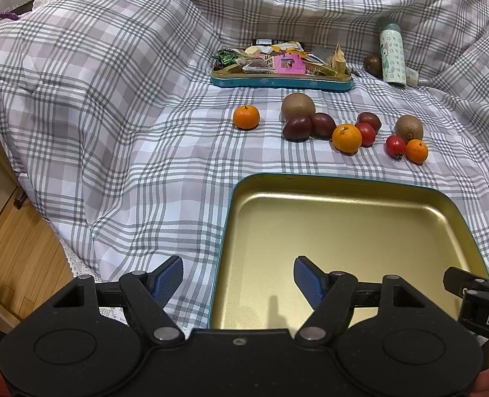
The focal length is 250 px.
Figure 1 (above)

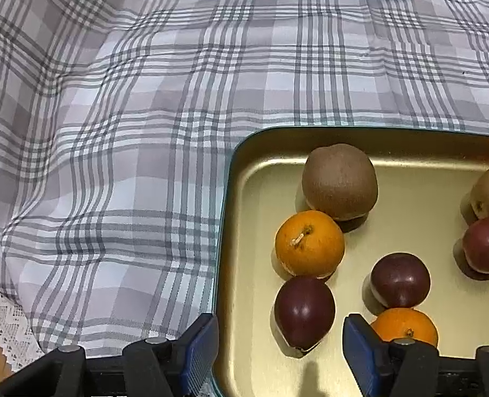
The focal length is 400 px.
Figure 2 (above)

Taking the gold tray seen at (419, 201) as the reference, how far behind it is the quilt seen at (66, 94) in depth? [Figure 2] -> 9.2 cm
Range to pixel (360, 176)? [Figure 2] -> 25.3 cm
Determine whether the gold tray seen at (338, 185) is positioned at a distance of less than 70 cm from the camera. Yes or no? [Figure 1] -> yes
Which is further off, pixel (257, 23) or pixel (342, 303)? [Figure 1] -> pixel (257, 23)
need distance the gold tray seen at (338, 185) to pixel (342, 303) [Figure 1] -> 24.7 cm
